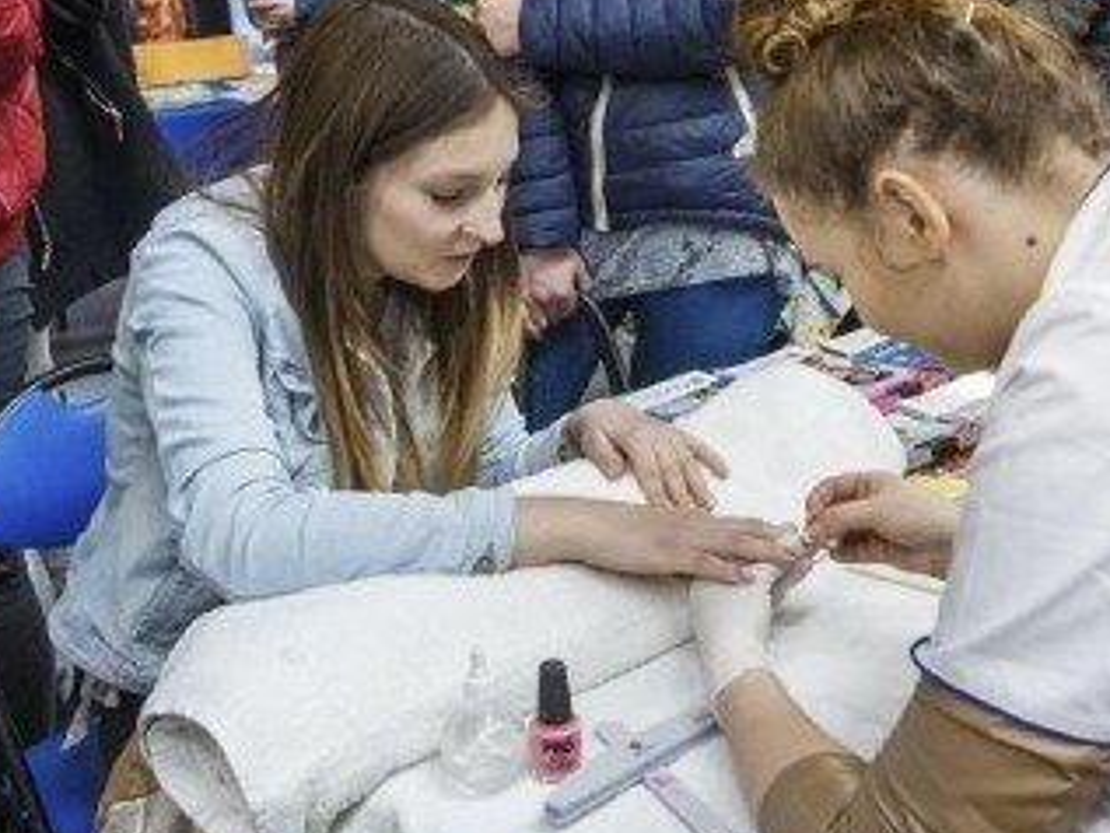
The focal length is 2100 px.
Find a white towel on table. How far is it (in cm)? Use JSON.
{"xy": [407, 638], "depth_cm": 164.9}
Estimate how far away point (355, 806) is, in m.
1.574
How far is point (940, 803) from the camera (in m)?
1.360
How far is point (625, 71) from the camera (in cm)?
257.5
